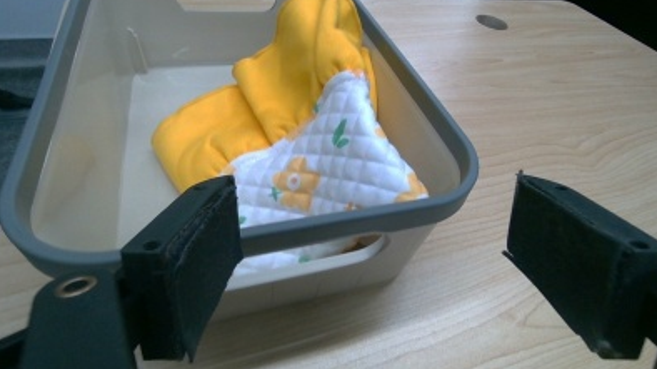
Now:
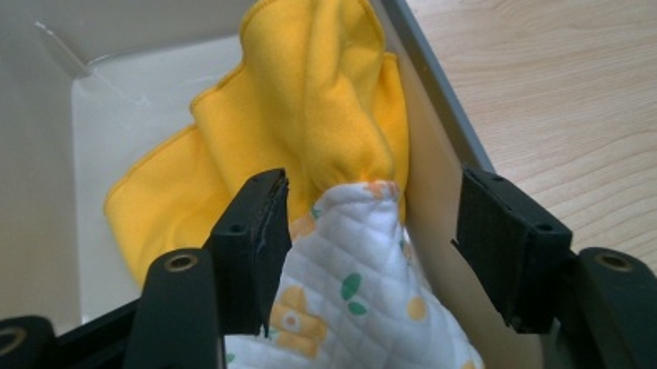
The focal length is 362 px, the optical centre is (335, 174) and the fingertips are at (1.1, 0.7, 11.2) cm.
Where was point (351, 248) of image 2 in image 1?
[340, 108]
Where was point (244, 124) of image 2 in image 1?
[269, 77]
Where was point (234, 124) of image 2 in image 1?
[263, 76]
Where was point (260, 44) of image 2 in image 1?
[290, 18]
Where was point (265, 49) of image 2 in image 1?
[293, 20]
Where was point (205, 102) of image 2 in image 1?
[245, 65]
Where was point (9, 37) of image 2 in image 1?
[112, 28]
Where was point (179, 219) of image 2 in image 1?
[214, 135]
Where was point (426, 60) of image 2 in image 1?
[392, 50]
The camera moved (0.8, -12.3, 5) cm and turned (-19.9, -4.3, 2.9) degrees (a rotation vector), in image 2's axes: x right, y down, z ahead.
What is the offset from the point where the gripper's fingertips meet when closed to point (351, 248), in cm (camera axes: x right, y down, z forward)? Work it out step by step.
In image 1: (340, 108)
Lens distortion: small
Corrected for the turn = (340, 108) rotated by (19.9, 4.3, -2.9) degrees = (363, -38)
Parallax in y = -38 − 248 = -286 px
Pixels from centre = -38 − 174 = -212 px
Depth = (focal length × move down − pixels from centre × move ahead) / parallax = (362 × (-12.3) − (-212) × 5) / (-286) = (-4452.6 − (-1060)) / (-286) = -3392.6 / (-286) = 11.9 cm
Right of the camera = (x − centre x) × depth / focal length = (351 − 335) × 11.9 / 362 = 0.5 cm
Down from the camera = (y − centre y) × depth / focal length = (248 − 174) × 11.9 / 362 = 2.4 cm
From the fingertips = (right, down, depth) − fingertips = (0.5, 2.4, 11.9) − (1.1, 0.7, 11.2) = (-0.6, 1.7, 0.7) cm
Between the fingers? no
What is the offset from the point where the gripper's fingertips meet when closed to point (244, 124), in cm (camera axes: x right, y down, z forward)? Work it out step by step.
In image 1: (269, 77)
Lens distortion: small
Corrected for the turn = (269, 77) rotated by (19.9, 4.3, -2.9) degrees = (279, -72)
Parallax in y = -72 − 124 = -196 px
Pixels from centre = -72 − 174 = -246 px
Depth = (focal length × move down − pixels from centre × move ahead) / parallax = (362 × (-12.3) − (-246) × 5) / (-196) = (-4452.6 − (-1230)) / (-196) = -3222.6 / (-196) = 16.4 cm
Right of the camera = (x − centre x) × depth / focal length = (244 − 335) × 16.4 / 362 = -4.1 cm
Down from the camera = (y − centre y) × depth / focal length = (124 − 174) × 16.4 / 362 = -2.3 cm
From the fingertips = (right, down, depth) − fingertips = (-4.1, -2.3, 16.4) − (1.1, 0.7, 11.2) = (-5.2, -3.0, 5.2) cm
Between the fingers? no
